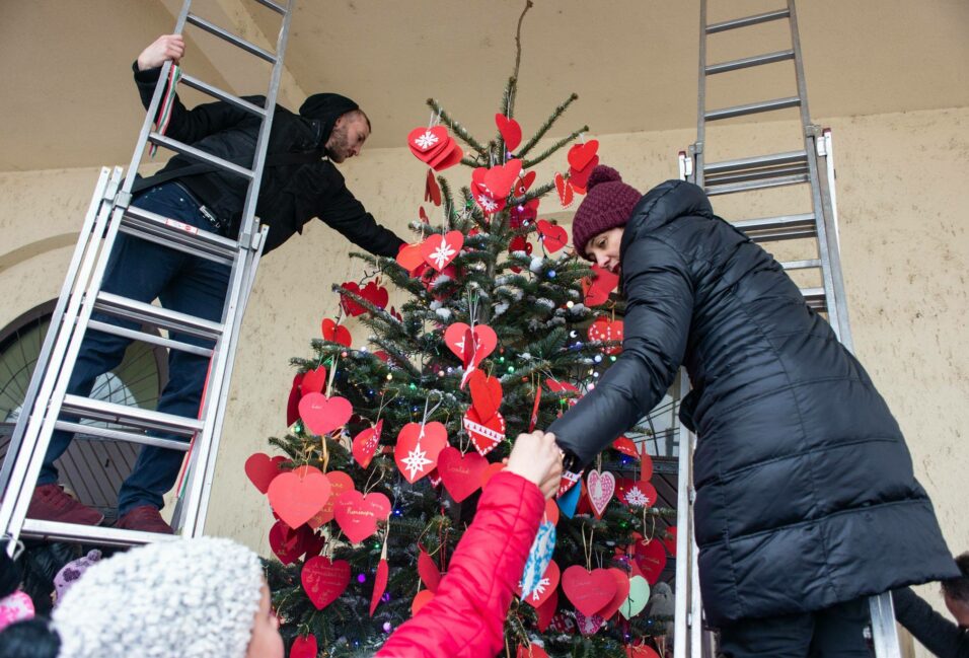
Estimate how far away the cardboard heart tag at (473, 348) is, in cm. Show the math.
Opposite edges: (443, 340), (497, 340)
True size: about 16.7 cm
Size in pixels = 497 - 443 = 54 px
Focal length: about 710 px
Depth = focal length * true size / size in pixels = 710 * 16.7 / 54 = 219.6 cm
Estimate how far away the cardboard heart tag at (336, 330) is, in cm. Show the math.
Opposite edges: (320, 327), (352, 338)
True size: about 12.7 cm
Size in pixels = sqrt((352 - 320)^2 + (338 - 327)^2) = 34 px
Depth = focal length * true size / size in pixels = 710 * 12.7 / 34 = 265.2 cm
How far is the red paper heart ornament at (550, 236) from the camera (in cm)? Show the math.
Opposite edges: (551, 221), (551, 254)
True size: about 12.9 cm
Size in pixels = 254 - 221 = 33 px
Depth = focal length * true size / size in pixels = 710 * 12.9 / 33 = 277.5 cm
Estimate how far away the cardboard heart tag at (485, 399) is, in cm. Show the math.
Opposite edges: (478, 369), (488, 419)
True size: about 14.6 cm
Size in pixels = sqrt((488 - 478)^2 + (419 - 369)^2) = 51 px
Depth = focal length * true size / size in pixels = 710 * 14.6 / 51 = 203.3 cm
